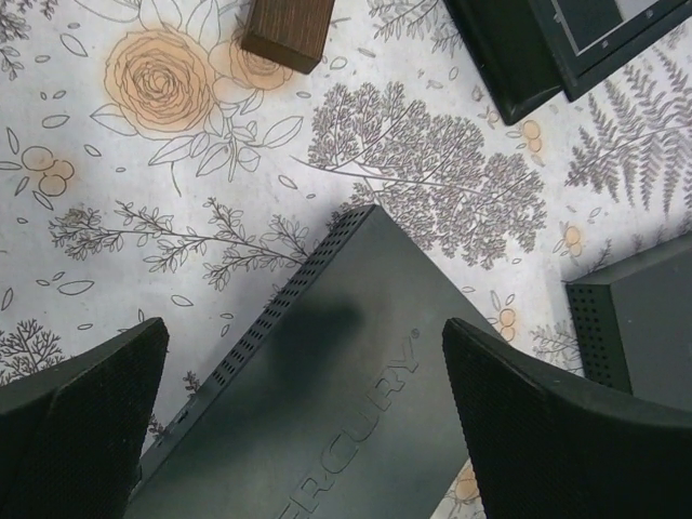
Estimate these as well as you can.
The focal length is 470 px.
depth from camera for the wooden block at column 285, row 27 I'd say 0.17 m.
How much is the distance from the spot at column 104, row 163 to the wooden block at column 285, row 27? Roughly 0.08 m.
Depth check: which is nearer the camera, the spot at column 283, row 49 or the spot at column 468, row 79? The spot at column 283, row 49 is closer.
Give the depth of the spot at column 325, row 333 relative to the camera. The camera is 0.17 m from the spot at column 325, row 333.
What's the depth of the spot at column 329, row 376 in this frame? About 0.17 m from the camera.
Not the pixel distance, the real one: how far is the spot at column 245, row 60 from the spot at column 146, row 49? Around 0.04 m.
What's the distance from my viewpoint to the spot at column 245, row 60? Somewhere near 0.18 m.
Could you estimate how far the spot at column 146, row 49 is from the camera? I'd estimate 0.16 m.
